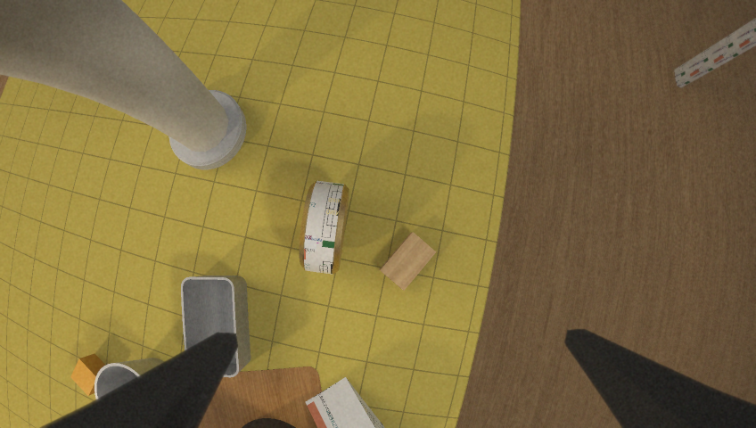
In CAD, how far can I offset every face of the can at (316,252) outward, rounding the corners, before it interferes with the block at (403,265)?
0.041 meters.
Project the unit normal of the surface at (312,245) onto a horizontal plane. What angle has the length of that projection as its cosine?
63 deg.
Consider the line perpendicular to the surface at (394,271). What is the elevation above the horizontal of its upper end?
90 deg.
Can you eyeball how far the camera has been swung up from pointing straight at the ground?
8 deg.
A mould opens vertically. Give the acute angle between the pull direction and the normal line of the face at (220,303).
0 deg.
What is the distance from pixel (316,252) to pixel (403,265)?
0.102 meters.
